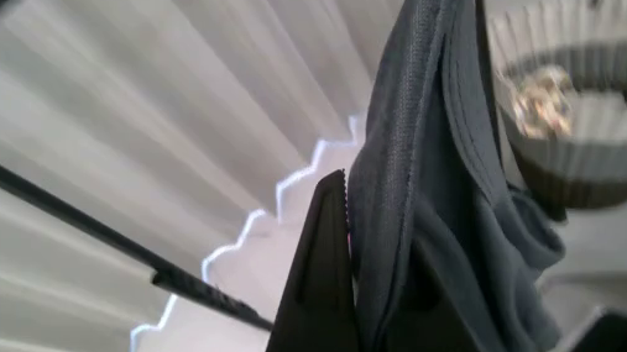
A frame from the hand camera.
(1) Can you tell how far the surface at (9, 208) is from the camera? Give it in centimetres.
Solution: Its depth is about 104.8 cm.
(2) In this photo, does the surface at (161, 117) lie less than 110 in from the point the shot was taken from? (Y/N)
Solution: Y
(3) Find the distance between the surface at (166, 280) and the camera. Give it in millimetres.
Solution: I'd estimate 629 mm.
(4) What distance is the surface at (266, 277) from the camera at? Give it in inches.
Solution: About 56.9 in from the camera.
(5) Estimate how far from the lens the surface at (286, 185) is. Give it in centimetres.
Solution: The surface at (286, 185) sits about 162.2 cm away.
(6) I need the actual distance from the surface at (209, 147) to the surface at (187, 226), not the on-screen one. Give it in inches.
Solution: Roughly 12.6 in.
